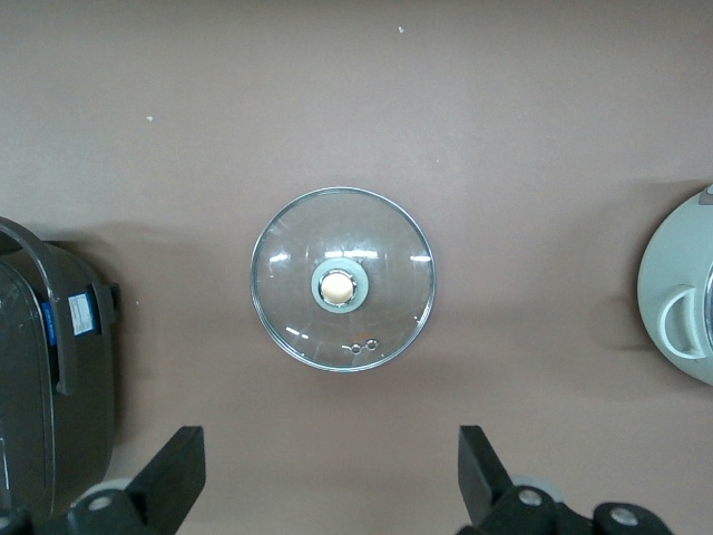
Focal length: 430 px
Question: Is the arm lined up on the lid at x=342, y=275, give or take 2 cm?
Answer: No.

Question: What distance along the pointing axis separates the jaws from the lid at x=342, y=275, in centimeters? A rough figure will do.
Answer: 34 cm.

